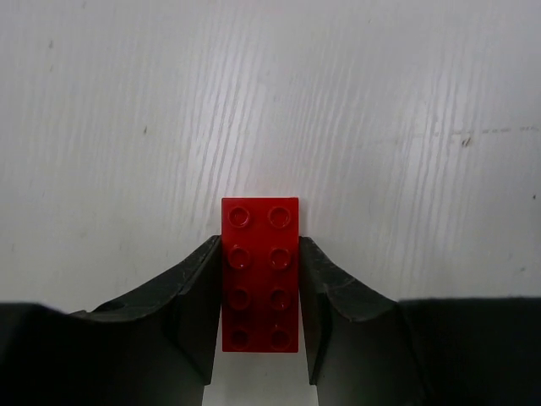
(1) how far r the fingers from the red lego at (x=259, y=226)
Solution: 0.6in.
